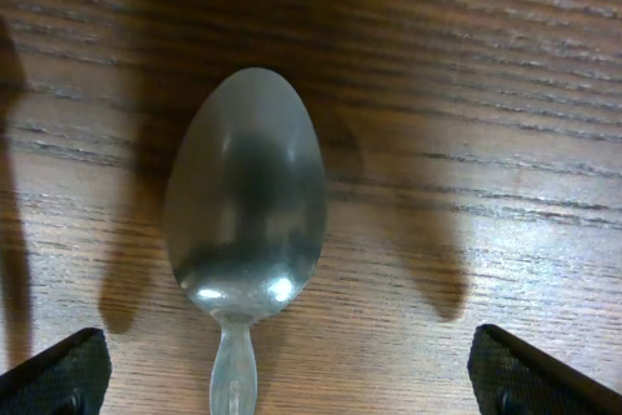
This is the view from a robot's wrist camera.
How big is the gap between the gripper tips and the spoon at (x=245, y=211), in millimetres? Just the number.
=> 41
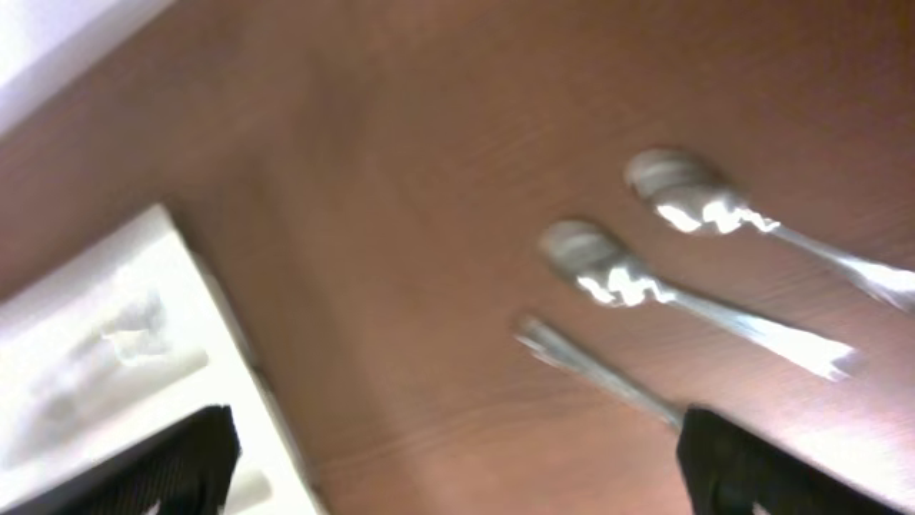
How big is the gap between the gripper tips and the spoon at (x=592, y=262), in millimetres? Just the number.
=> 229
